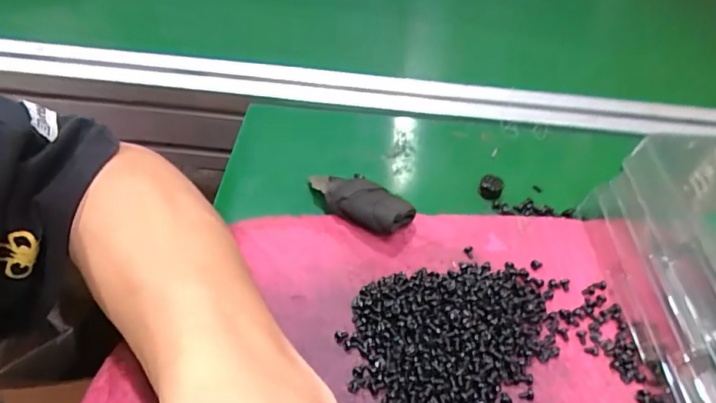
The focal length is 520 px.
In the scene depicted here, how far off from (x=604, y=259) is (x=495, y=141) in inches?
4.33

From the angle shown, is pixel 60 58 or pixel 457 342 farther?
pixel 60 58

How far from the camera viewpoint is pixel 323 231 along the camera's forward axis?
11.31 inches

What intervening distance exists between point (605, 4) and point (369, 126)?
1050 mm

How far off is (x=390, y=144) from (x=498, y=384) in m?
0.173

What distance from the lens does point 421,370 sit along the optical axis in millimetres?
232

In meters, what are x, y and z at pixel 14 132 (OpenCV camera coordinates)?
(-0.162, -0.032, 0.245)

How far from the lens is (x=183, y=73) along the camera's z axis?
0.399 m

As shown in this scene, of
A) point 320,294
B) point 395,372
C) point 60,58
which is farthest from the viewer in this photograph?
point 60,58

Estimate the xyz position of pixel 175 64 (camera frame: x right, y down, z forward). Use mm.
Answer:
(-143, -107, 407)

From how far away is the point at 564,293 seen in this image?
26.9cm

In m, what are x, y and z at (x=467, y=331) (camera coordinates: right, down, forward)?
(0.051, 0.061, 0.244)

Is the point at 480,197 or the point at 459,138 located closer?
the point at 480,197

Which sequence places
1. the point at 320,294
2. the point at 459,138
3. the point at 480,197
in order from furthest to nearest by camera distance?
the point at 459,138, the point at 480,197, the point at 320,294

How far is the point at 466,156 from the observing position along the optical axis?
1.139ft

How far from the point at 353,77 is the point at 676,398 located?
29.3 centimetres

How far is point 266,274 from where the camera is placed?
0.880 feet

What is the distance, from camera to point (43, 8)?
1.563 feet

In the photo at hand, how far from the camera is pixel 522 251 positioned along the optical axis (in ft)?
0.937

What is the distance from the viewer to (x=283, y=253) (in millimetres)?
276

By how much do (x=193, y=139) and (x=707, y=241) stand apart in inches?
14.07

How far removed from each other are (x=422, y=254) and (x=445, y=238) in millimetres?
17

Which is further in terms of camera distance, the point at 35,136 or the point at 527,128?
the point at 527,128
